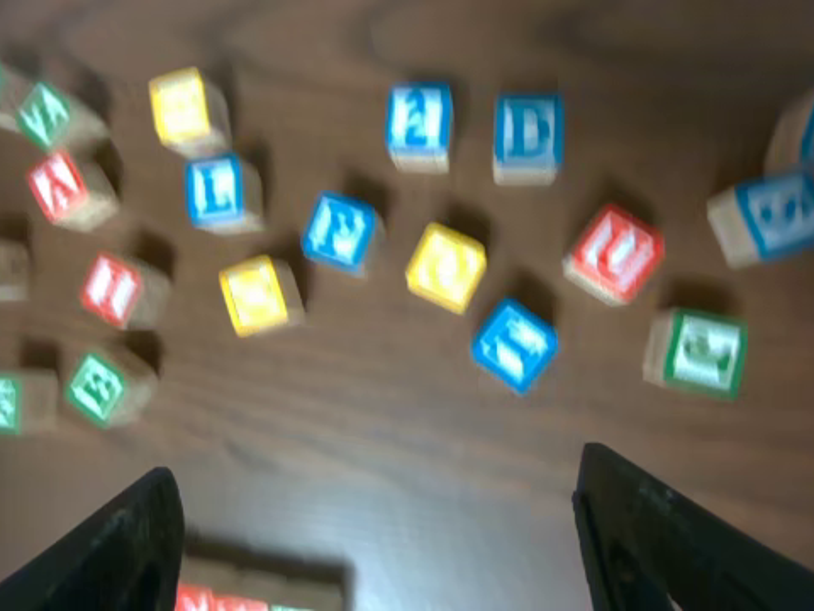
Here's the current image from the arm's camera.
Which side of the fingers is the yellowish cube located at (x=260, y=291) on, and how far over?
Just about 2.1 in to the left.
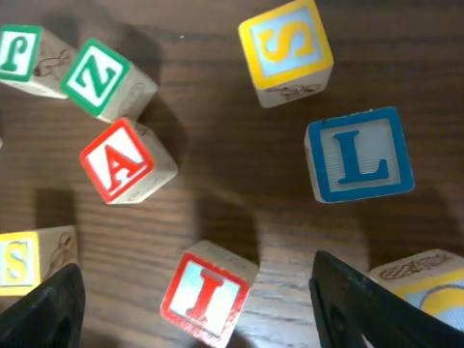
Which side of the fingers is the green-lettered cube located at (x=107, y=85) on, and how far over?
Just about 1.5 in to the left.
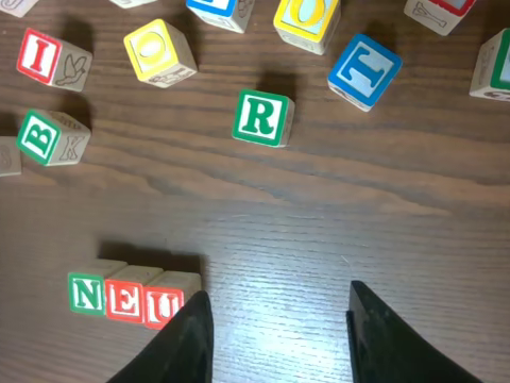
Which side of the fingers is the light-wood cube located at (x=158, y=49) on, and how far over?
Just about 2.7 in to the left.
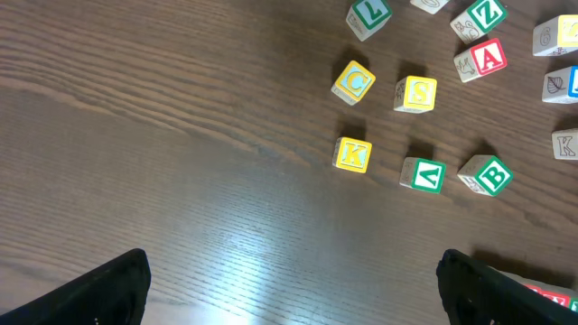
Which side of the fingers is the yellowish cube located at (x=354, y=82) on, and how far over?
Just about 2.4 in to the right.
